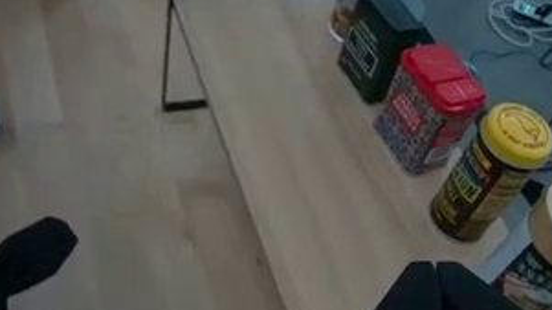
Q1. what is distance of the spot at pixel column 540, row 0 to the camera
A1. 246.2 centimeters

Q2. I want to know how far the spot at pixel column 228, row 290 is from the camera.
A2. 54.5 centimeters

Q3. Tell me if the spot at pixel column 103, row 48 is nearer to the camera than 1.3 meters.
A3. yes

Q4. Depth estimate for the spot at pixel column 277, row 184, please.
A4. 44.9 centimeters

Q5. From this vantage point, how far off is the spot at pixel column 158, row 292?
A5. 53.5 centimeters

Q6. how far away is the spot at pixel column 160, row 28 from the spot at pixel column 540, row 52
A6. 189.0 centimeters

